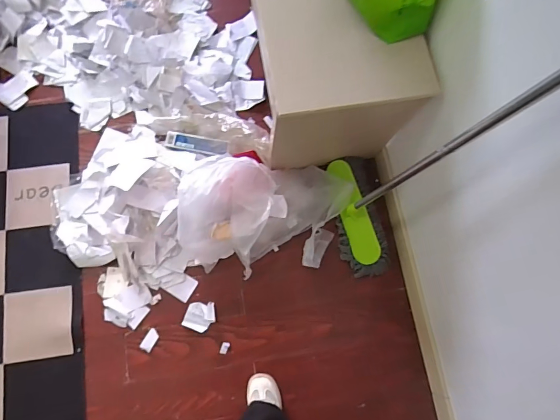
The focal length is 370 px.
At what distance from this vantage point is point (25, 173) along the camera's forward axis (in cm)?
127.6

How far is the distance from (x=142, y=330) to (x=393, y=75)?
1076mm

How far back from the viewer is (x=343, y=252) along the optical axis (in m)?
1.279

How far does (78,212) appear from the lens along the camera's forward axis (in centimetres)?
124.4

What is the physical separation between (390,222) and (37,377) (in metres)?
1.266

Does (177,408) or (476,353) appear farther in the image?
(177,408)

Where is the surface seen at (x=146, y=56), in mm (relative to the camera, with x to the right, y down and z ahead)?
(-497, -570, 1358)

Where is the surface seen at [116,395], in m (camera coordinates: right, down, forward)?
(-0.517, 0.588, 1.152)

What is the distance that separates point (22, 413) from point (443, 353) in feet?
4.288

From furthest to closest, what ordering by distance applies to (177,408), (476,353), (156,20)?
(156,20)
(177,408)
(476,353)

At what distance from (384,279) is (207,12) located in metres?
1.223

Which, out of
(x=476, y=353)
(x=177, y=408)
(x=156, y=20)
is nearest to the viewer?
(x=476, y=353)

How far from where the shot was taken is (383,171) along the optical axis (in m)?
1.338

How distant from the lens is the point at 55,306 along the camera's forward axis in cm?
119.0

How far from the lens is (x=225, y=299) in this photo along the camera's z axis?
4.046 feet

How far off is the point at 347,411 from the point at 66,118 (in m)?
1.396

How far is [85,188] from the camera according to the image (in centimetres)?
126.8

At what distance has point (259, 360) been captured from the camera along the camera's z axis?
1204 millimetres

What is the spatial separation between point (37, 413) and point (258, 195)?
979 mm

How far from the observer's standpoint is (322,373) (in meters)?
1.200

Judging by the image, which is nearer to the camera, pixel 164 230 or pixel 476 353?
pixel 476 353

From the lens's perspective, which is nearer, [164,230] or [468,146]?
[468,146]

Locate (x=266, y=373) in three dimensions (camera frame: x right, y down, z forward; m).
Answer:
(-0.043, 0.516, 1.178)
